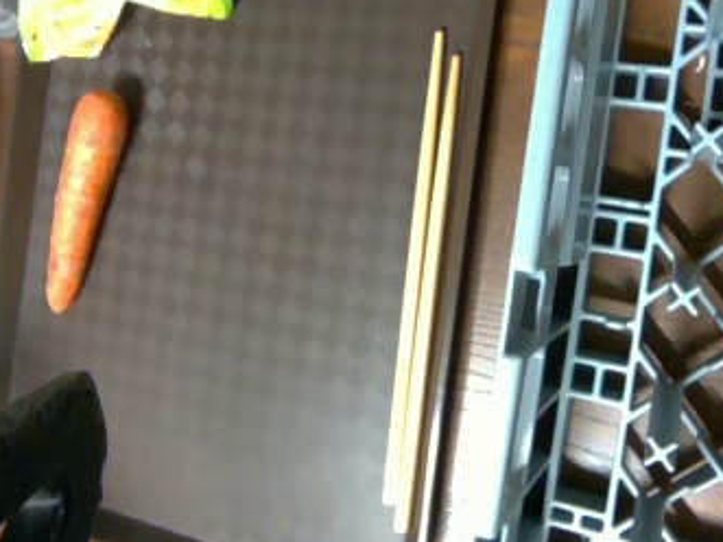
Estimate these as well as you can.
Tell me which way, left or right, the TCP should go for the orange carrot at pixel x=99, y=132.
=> Left
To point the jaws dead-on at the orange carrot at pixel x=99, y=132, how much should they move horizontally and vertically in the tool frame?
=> 20.6 cm to the left; 7.3 cm down
